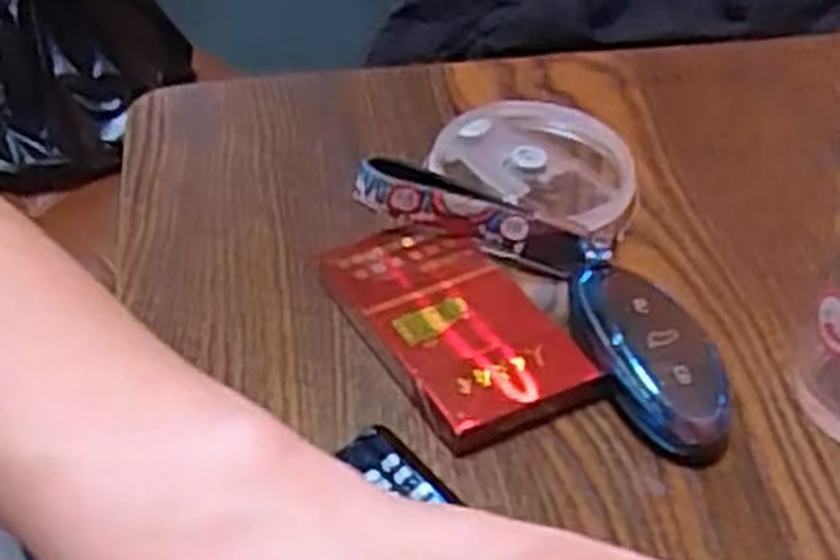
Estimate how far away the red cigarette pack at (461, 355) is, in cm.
38.9
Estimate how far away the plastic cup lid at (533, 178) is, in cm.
44.6
